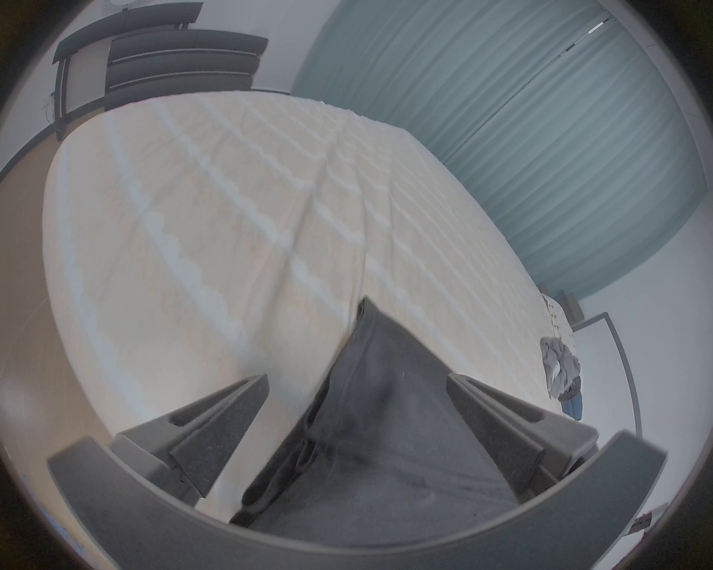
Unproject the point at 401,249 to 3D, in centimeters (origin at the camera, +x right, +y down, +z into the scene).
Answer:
(6.3, -4.9, 25.6)

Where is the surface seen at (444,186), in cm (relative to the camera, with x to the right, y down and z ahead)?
(33.5, -36.8, 63.7)

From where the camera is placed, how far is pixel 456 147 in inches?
44.09

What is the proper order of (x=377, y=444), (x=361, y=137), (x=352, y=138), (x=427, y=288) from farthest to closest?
1. (x=361, y=137)
2. (x=352, y=138)
3. (x=427, y=288)
4. (x=377, y=444)

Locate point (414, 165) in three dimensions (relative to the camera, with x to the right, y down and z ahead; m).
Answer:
(0.191, -0.387, 0.549)

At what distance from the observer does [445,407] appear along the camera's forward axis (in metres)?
0.155

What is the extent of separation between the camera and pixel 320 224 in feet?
0.634

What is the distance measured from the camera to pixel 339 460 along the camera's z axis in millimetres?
95

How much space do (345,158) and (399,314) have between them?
0.278m

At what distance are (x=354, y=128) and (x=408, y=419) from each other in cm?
63.0

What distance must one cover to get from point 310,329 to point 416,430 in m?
0.118

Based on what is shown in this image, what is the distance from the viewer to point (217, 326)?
0.350 ft

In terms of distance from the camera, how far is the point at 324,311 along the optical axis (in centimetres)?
15.4

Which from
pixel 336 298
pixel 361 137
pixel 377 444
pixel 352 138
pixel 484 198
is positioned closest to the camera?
pixel 377 444

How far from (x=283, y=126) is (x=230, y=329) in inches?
13.09

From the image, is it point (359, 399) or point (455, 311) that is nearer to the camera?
point (359, 399)

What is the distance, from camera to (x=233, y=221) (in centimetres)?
14.2

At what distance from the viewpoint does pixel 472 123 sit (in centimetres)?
96.1

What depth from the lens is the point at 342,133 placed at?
1.212 feet

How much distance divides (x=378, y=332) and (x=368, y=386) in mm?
43

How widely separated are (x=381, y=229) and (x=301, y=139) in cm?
20.4

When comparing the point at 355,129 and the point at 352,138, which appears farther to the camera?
the point at 355,129

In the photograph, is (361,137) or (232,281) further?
(361,137)
